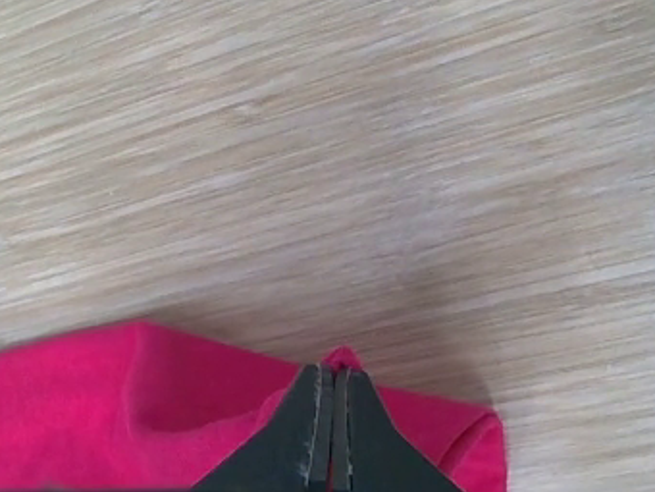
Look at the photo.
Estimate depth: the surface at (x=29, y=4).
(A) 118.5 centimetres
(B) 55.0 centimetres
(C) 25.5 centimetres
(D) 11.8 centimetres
C
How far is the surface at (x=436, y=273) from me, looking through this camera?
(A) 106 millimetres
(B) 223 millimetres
B
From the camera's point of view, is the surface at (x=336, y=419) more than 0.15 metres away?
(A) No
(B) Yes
A
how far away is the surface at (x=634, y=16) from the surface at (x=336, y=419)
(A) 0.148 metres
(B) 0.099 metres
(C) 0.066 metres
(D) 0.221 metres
A
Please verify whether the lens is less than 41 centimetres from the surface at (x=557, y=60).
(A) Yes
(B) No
A
